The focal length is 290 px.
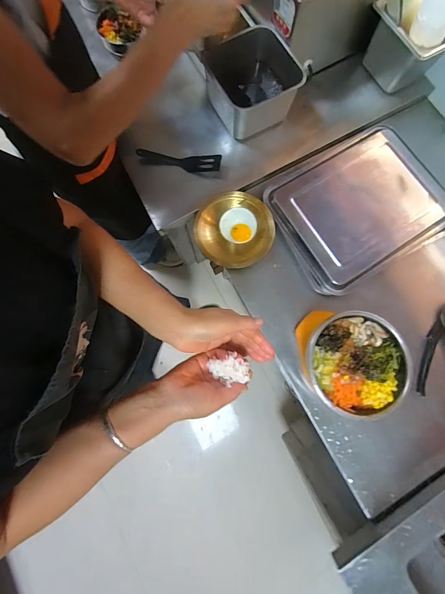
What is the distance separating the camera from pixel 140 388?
40.3 centimetres

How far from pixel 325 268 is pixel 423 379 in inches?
11.93

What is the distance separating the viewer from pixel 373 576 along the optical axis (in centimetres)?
60.6

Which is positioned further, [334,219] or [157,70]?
[334,219]

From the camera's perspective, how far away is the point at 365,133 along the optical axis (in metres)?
0.656

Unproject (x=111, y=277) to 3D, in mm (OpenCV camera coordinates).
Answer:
(-143, -33, 376)

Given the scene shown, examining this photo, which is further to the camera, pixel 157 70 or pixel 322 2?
pixel 322 2

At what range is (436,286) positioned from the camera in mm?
667

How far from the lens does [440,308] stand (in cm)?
65.7

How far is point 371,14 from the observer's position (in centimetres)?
54.2

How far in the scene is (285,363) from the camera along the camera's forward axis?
26.88 inches

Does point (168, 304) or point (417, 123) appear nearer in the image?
point (168, 304)

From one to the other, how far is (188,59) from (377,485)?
1.028 m

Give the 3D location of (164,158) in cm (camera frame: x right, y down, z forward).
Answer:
(-13.7, -33.3, 63.4)

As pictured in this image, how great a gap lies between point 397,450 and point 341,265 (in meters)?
0.374

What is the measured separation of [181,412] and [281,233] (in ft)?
1.408

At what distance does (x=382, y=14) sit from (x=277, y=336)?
73.8 centimetres

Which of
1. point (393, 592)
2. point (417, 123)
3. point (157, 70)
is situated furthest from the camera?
point (417, 123)

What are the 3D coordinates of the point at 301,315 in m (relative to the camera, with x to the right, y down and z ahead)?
(0.172, 0.026, 0.656)

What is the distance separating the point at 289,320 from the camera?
2.173 ft

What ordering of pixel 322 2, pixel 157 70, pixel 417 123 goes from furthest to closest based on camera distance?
pixel 417 123, pixel 322 2, pixel 157 70

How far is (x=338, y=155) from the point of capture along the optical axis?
2.121ft

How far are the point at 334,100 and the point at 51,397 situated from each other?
2.900 feet
